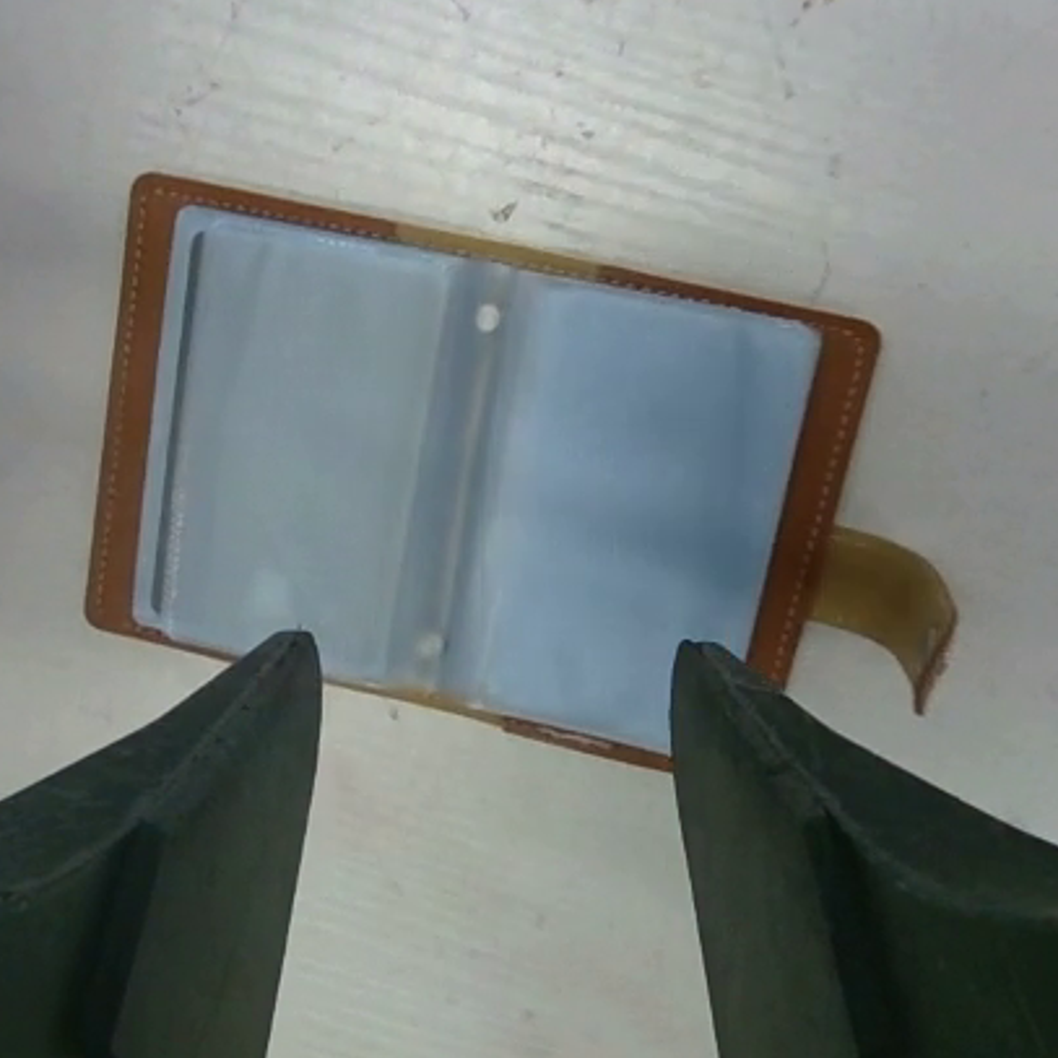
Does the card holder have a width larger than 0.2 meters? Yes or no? no
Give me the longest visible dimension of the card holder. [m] around 0.16 meters
